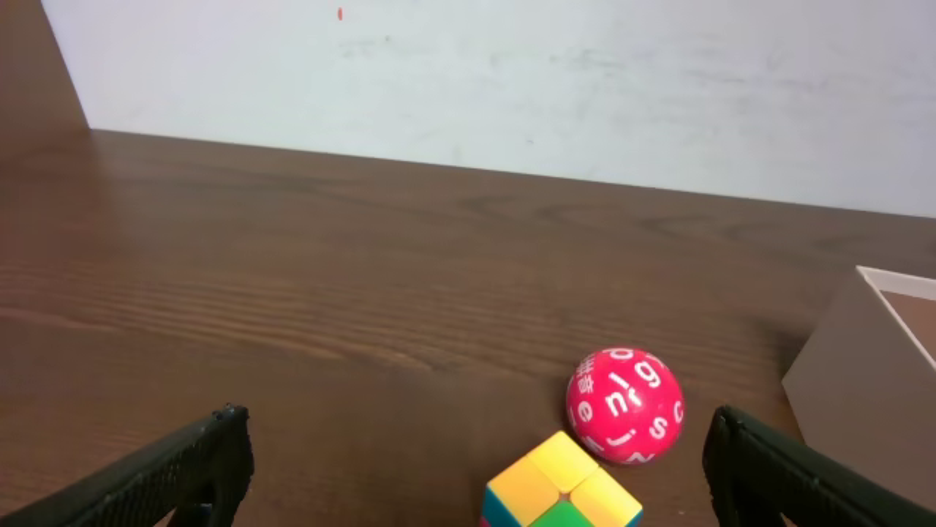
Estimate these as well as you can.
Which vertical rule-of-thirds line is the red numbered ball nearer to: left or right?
right
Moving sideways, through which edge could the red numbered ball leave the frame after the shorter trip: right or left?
right
